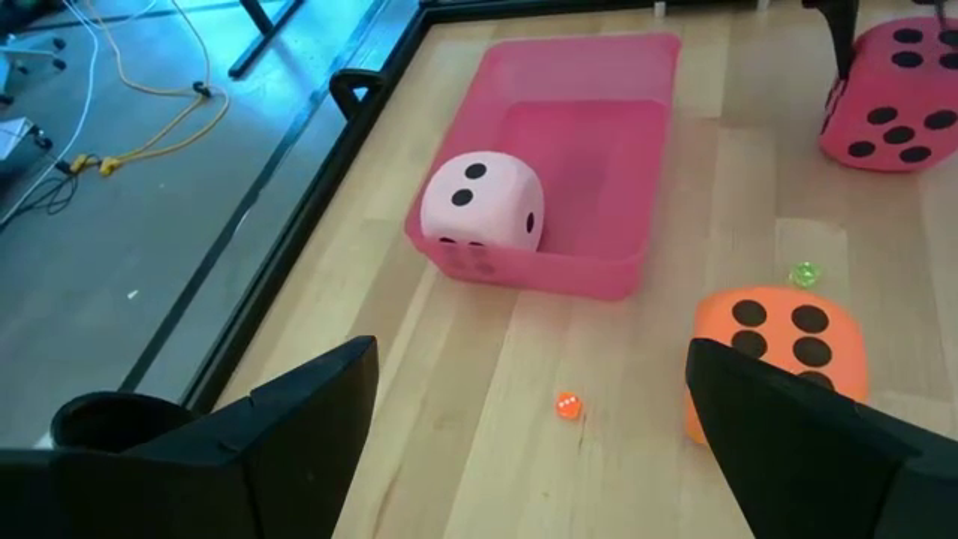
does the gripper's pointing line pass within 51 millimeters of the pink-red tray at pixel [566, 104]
No

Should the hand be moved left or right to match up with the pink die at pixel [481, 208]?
left

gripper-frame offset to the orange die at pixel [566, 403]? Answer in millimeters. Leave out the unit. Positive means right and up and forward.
[+47, -144, +190]

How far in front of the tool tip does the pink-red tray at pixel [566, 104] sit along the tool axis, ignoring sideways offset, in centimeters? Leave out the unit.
43.8

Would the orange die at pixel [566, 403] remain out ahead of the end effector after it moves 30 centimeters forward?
No

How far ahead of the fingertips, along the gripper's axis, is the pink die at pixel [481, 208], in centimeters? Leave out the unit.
24.8

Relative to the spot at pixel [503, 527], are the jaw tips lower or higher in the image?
Higher

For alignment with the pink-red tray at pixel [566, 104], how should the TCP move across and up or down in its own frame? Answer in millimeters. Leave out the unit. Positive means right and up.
[+75, +50]

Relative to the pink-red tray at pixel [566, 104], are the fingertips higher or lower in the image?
Lower

